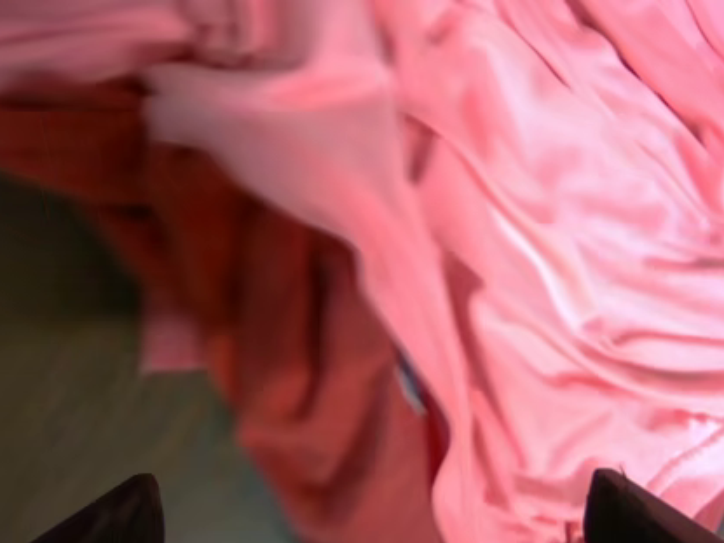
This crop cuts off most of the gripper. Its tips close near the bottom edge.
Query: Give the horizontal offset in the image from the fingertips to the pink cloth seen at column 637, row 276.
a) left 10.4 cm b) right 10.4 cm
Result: b
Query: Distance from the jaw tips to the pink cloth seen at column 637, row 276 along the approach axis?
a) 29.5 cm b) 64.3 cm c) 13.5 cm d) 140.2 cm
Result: c
